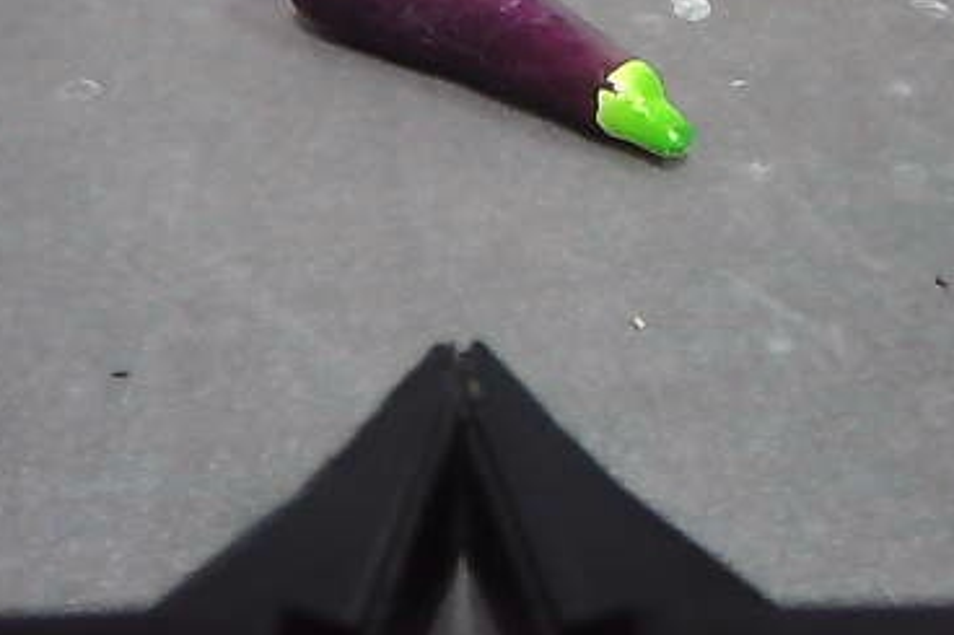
<question>sideways move needed to align with the eggplant @ <478, 27>?</question>
<answer>0.006m to the right</answer>
<question>Give the along-axis distance from the fingertip plane to the eggplant @ <478, 27>.</question>
<answer>0.270m</answer>
